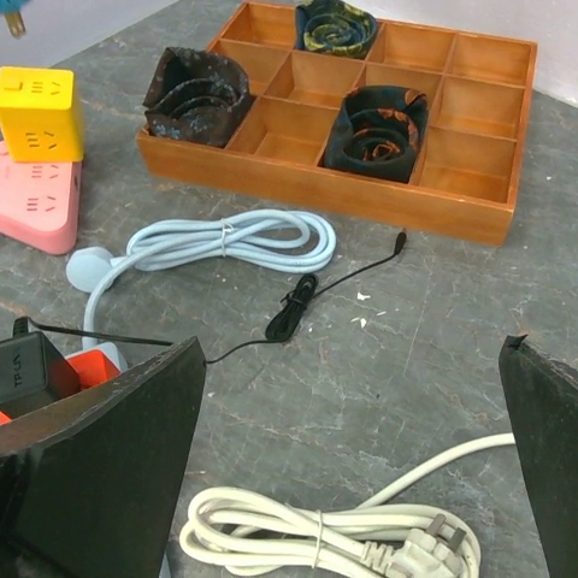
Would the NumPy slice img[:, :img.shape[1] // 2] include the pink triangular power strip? yes
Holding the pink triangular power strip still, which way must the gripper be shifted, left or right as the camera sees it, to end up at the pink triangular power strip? left
